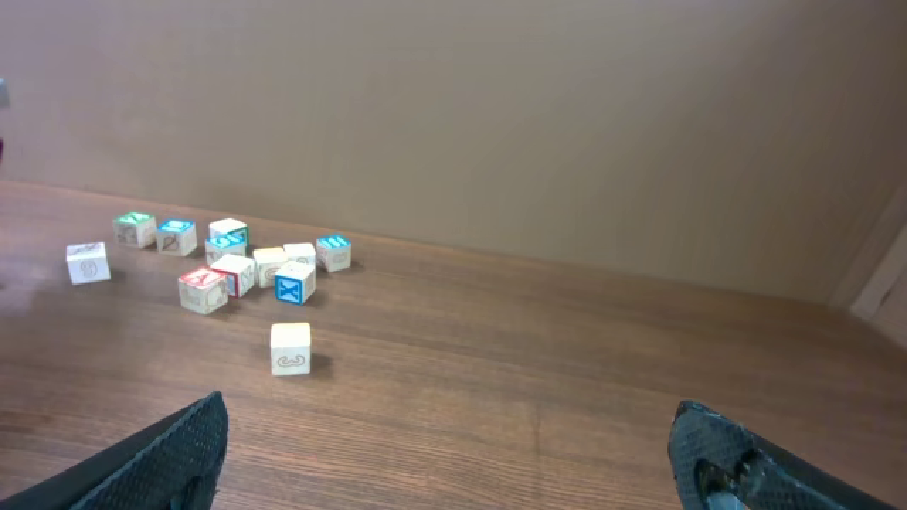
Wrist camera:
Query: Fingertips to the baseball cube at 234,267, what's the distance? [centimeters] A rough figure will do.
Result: 41 cm.
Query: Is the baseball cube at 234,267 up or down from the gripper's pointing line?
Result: Down.
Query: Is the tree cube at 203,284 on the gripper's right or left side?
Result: Left.
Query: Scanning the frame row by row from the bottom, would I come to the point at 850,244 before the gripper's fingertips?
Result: No.
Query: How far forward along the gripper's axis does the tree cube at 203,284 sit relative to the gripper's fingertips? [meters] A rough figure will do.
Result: 0.30 m.
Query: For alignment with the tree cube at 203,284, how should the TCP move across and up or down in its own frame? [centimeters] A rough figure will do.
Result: Left by 23 cm, down by 13 cm.
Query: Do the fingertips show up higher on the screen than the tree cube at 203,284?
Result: No.
